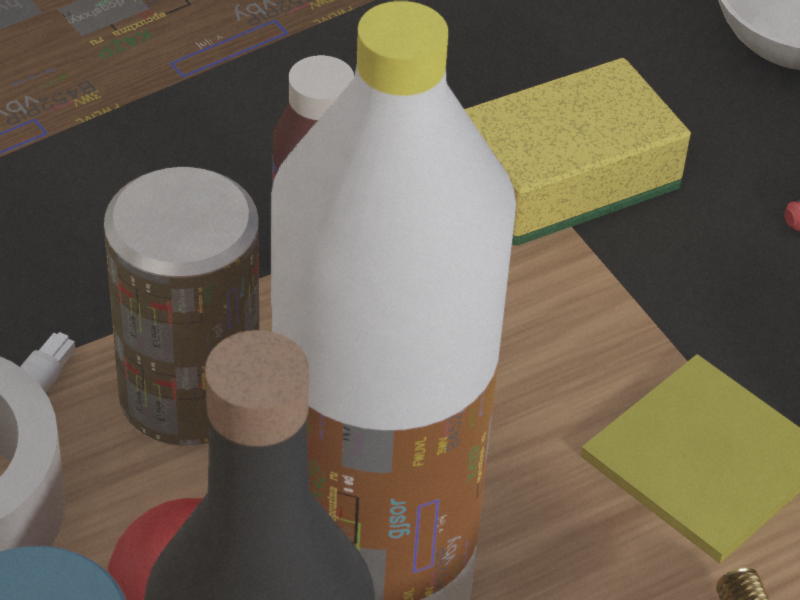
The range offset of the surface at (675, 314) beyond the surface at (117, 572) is 180 millimetres.
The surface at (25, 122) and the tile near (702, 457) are 1658 millimetres apart.
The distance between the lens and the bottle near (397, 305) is 738 millimetres.
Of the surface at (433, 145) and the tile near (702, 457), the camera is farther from the tile near (702, 457).
